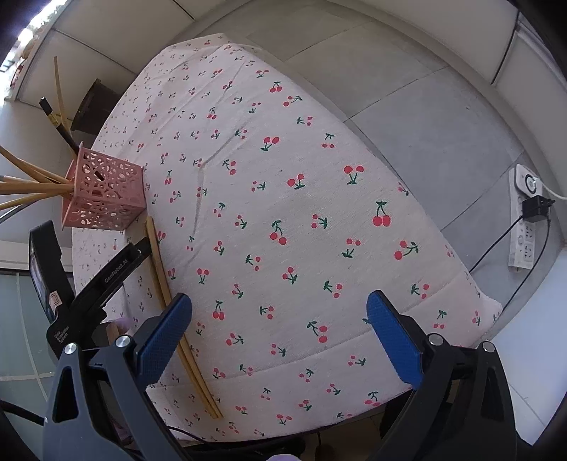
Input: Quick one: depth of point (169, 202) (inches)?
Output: 8.4 inches
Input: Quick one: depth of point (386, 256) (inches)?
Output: 5.2 inches
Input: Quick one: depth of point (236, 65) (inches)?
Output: 8.0 inches
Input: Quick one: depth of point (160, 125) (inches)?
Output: 9.5 inches
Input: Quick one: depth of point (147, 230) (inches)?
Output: 8.6 inches
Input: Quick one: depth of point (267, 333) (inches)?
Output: 6.2 inches
